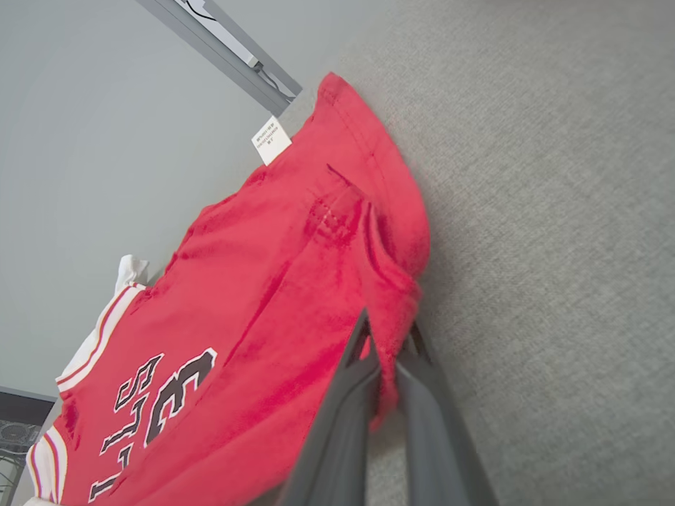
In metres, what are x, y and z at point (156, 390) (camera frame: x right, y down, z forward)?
(-0.115, 0.088, 0.235)

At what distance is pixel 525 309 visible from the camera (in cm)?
10.0

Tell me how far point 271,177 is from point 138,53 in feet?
1.661

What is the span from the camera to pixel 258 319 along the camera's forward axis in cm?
17.8

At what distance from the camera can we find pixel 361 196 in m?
0.168

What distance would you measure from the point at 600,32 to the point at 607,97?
34 mm

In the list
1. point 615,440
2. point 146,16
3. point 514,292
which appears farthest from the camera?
point 146,16

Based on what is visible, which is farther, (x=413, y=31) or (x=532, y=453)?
(x=413, y=31)

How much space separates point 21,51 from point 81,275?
41.7cm

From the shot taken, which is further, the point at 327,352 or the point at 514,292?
the point at 327,352

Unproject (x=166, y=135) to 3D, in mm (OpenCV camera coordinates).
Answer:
(-295, -203, 671)

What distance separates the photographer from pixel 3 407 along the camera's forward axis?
1.236 metres

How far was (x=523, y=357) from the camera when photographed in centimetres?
9.4

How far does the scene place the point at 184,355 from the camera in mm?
226

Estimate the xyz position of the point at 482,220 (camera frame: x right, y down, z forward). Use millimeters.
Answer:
(52, -12, 123)

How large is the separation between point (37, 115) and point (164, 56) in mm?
226

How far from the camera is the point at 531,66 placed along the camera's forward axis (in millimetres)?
141

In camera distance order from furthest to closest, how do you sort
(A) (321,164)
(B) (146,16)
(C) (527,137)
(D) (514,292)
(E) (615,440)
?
(B) (146,16)
(A) (321,164)
(C) (527,137)
(D) (514,292)
(E) (615,440)

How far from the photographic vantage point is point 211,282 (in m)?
0.244

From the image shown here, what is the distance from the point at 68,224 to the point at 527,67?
83.3 centimetres

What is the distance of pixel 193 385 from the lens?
7.91 inches

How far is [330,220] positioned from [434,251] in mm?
63
